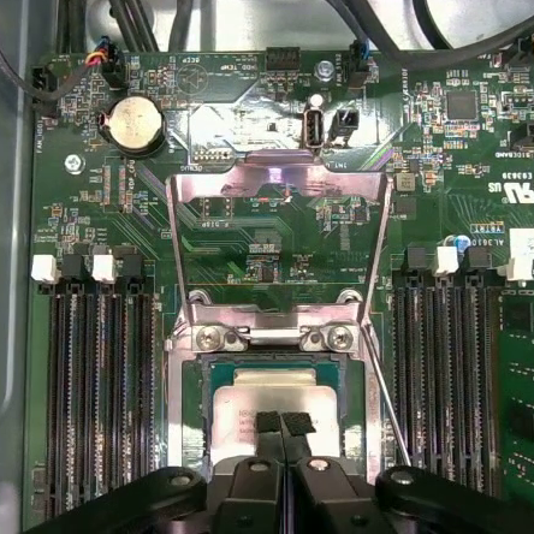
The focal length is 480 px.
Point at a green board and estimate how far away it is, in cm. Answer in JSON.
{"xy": [472, 173], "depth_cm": 17.8}
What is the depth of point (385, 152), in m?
0.179
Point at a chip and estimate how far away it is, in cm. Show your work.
Location: (461, 101)
Edges: (446, 105), (476, 105)
Size in pixels = 476 - 446 = 30 px
Physical size ≈ 1.1 cm
Distance from the camera = focal length * physical size / size in pixels = 480 * 1.1 / 30 = 17.6 cm
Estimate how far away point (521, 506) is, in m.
0.152
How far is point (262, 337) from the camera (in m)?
0.168
